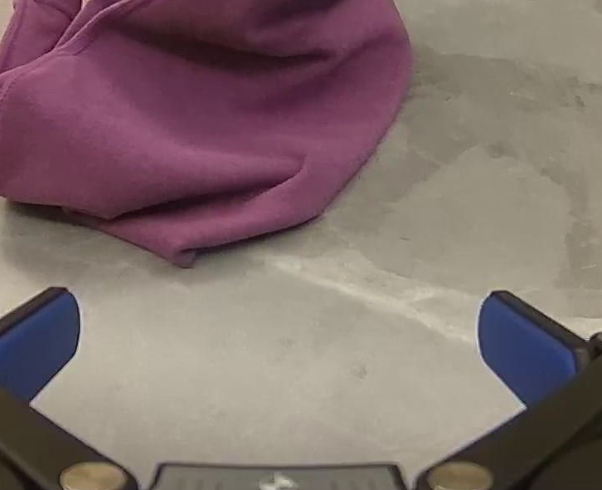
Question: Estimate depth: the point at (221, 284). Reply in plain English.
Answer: 9.5 in or so.

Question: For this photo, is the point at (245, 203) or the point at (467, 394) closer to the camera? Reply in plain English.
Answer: The point at (467, 394) sits closer.

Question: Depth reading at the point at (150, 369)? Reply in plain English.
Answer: The depth is 8.3 in.

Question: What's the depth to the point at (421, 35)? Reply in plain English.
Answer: About 16.9 in from the camera.

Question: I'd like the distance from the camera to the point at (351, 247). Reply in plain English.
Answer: Close to 10.2 in.

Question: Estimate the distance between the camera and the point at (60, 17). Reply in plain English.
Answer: The point at (60, 17) sits about 13.2 in away.

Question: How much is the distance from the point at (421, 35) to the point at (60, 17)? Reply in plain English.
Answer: Around 10.0 in, point to point.

